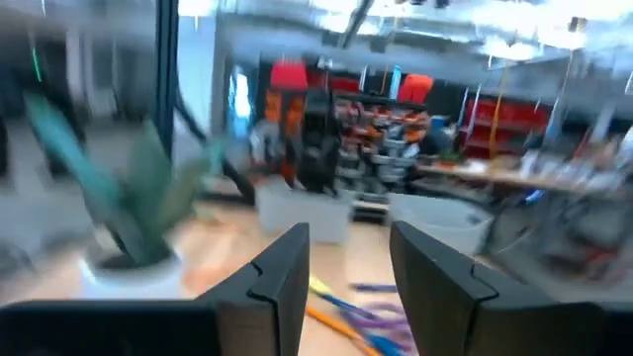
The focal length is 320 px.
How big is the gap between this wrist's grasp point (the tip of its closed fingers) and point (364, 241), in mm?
569

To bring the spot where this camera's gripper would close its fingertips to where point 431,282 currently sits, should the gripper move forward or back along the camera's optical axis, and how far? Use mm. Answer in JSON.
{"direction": "back", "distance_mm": 35}

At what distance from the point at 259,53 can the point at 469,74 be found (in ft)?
8.756

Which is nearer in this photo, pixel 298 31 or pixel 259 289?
pixel 259 289

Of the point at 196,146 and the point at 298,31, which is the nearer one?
the point at 196,146

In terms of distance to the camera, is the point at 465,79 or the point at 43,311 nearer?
the point at 43,311

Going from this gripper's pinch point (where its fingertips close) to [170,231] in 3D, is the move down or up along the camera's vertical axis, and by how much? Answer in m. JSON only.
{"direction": "down", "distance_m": 0.037}

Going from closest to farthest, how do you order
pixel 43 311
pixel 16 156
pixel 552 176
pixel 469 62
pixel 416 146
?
pixel 43 311, pixel 16 156, pixel 416 146, pixel 552 176, pixel 469 62

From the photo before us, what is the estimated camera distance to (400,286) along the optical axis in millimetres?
95

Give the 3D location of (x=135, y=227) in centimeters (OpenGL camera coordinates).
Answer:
(-17.3, -4.5, -30.0)

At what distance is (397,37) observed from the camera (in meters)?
3.988

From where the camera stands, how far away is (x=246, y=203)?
2.516ft

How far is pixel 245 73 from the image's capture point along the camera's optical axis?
366.7 cm

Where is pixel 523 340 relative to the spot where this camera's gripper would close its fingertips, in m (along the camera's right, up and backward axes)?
(0.019, -0.005, 0.063)

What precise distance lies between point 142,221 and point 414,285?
0.956ft

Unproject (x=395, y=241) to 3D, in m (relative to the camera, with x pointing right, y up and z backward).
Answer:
(0.024, -0.019, -0.098)

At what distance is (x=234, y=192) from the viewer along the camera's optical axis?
793mm

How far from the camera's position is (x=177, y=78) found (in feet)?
2.301

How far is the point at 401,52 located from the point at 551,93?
1.979 meters

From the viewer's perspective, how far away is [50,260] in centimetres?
43.6

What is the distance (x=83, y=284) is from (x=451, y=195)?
212.4 centimetres

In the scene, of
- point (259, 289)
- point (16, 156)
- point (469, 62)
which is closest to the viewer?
point (259, 289)

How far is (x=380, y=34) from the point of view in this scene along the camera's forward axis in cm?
397.1

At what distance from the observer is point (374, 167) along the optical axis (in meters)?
2.476

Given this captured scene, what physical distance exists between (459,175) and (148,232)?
251.8 centimetres

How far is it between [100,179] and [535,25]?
16.770 ft

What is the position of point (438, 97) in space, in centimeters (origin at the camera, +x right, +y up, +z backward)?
(157.5, 107.4, -414.8)
